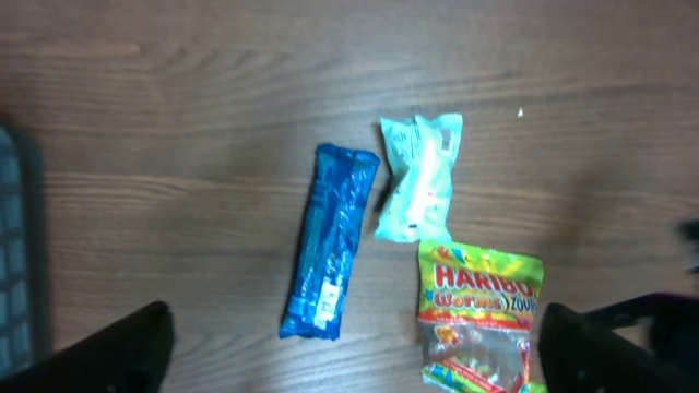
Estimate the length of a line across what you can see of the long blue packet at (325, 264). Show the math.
Actual span ≈ 19.0 cm
Edge pixels: (311, 337), (349, 150)
Span in the image = √((349 - 311)² + (337 - 150)²) = 191 px
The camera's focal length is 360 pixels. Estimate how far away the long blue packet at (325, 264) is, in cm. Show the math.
Distance = focal length · actual span / span in the image = 360 · 19.0 / 191 = 35.8 cm
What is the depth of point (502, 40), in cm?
36.2
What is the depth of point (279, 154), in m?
0.350
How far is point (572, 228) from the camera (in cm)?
39.7
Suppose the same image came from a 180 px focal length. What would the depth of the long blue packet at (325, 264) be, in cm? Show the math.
Distance = focal length · actual span / span in the image = 180 · 19.0 / 191 = 17.9 cm
